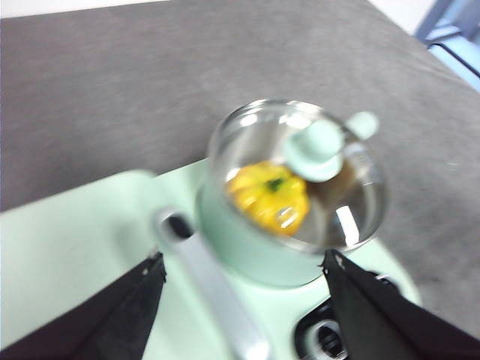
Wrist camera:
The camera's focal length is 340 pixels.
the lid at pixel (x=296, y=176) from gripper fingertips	0.172 meters
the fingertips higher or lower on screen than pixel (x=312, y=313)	higher
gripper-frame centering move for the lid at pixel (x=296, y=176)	right by 0.042 meters, down by 0.027 meters
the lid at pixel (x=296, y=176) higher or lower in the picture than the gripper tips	higher
